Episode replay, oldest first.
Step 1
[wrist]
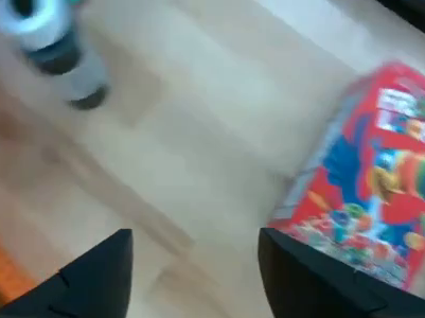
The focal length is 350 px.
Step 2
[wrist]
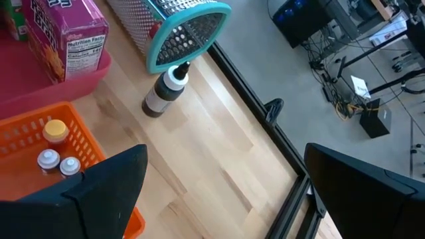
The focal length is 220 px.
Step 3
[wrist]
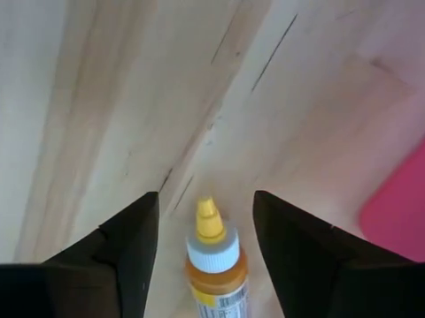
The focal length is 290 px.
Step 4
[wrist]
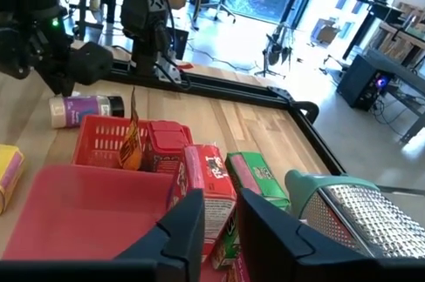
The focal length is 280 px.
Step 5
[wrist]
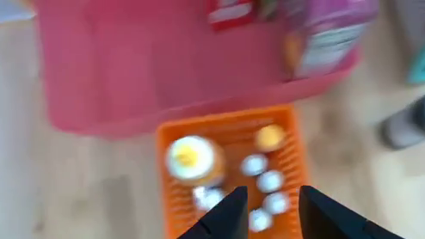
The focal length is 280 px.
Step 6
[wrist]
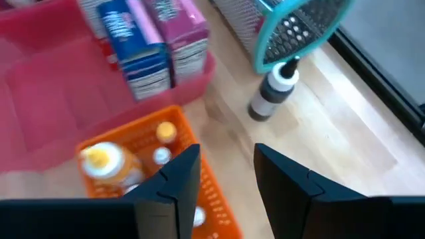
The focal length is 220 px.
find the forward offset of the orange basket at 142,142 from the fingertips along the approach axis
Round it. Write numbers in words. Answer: Fourteen centimetres.
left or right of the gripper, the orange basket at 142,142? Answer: Left.
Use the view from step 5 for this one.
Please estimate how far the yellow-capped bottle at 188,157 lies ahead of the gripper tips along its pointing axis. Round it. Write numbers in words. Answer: Six centimetres.
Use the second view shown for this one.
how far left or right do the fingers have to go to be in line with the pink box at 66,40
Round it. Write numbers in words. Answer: Thirteen centimetres to the left.
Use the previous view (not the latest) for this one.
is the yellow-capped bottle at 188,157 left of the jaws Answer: Yes.
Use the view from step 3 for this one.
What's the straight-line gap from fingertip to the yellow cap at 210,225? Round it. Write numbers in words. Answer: Three centimetres.
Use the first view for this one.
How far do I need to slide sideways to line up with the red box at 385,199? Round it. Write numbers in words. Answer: Eleven centimetres to the right.
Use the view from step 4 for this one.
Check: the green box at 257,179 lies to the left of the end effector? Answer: No.
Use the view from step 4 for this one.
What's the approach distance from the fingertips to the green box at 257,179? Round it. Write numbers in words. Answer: Fifteen centimetres.
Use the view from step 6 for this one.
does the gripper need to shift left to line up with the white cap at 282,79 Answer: No.
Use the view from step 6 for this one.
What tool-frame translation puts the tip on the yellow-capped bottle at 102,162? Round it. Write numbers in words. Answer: Nine centimetres to the left, three centimetres down, five centimetres forward.
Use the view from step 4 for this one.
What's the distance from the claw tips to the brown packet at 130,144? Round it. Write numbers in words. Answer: Twenty-seven centimetres.
